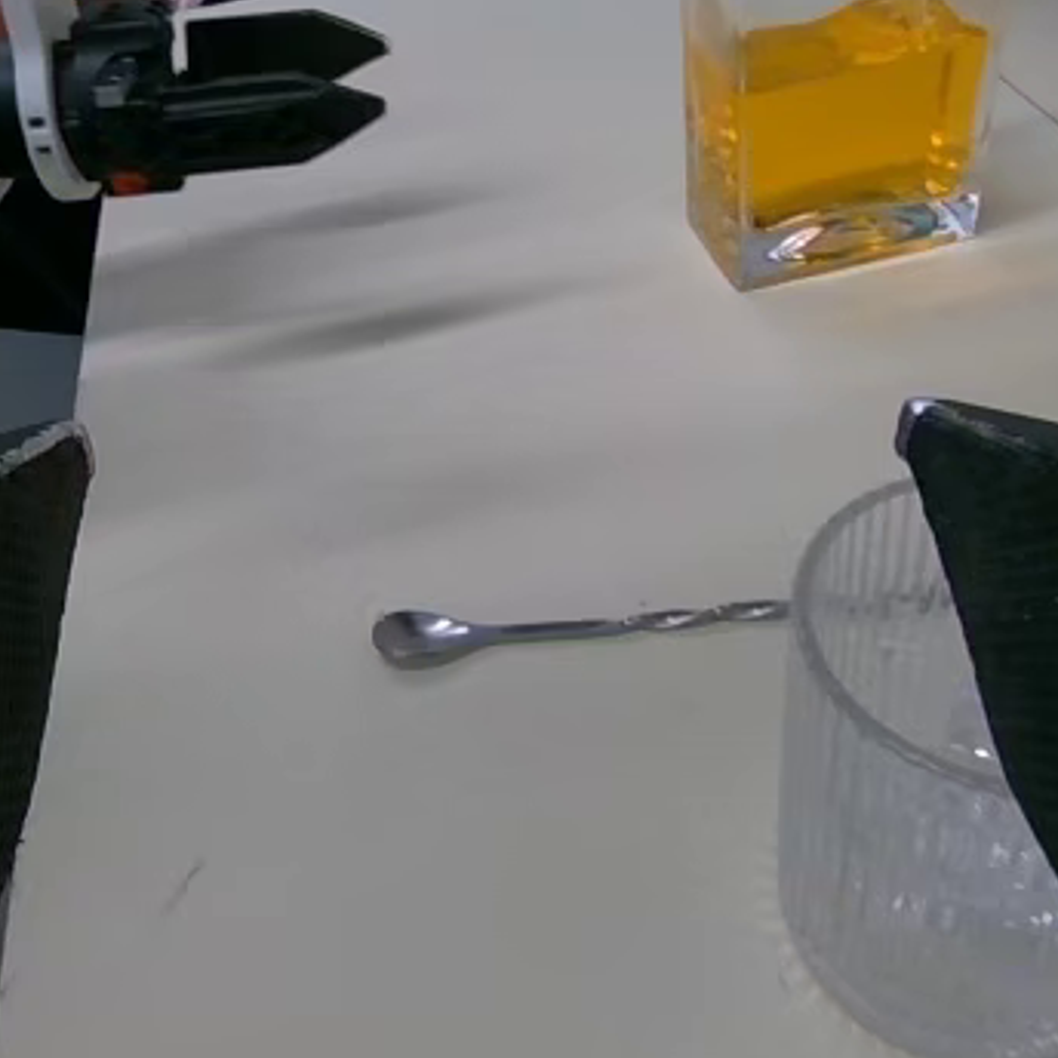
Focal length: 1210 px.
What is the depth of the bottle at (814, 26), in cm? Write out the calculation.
Actual span ~ 9.6 cm
Endpoints: (684, 26), (998, 26)
Span in the image = 998 - 684 = 314 px
Depth = focal length * actual span / span in the image = 1210 * 9.6 / 314 = 37.0 cm
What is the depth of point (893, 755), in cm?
18.0
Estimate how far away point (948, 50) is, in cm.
37.4
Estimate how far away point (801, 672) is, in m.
0.20
